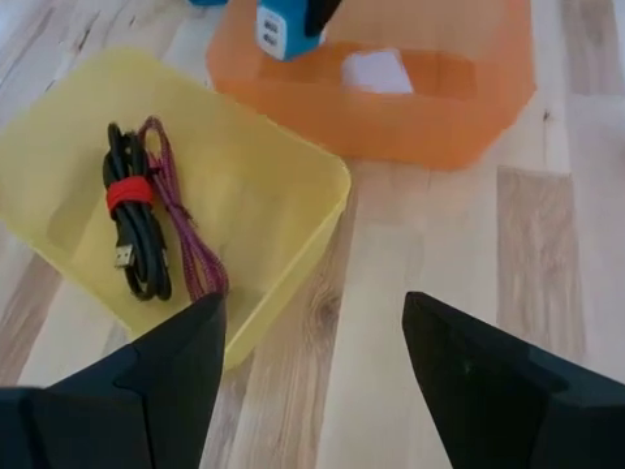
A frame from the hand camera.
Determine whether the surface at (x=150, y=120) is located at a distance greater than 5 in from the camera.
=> yep
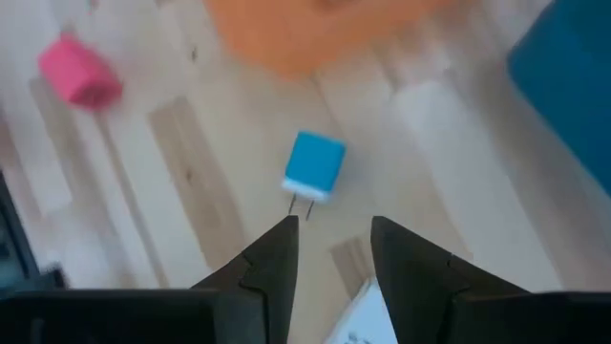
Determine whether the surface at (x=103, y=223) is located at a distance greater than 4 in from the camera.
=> yep
